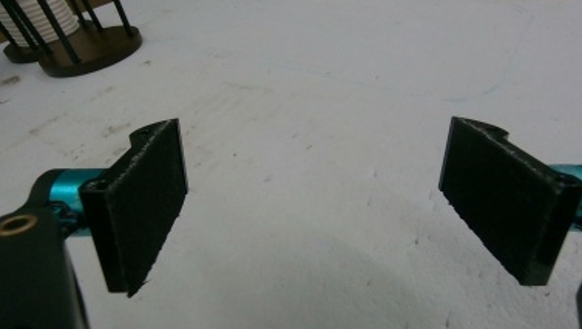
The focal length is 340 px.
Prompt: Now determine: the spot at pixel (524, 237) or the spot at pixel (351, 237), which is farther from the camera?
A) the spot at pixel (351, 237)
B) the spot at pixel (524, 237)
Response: A)

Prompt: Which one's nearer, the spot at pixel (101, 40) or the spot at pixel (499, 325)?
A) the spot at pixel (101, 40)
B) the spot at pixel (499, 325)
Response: B)

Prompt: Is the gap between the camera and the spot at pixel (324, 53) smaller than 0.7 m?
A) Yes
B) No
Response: A)

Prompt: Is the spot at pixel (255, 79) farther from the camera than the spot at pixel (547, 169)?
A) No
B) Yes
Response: B)

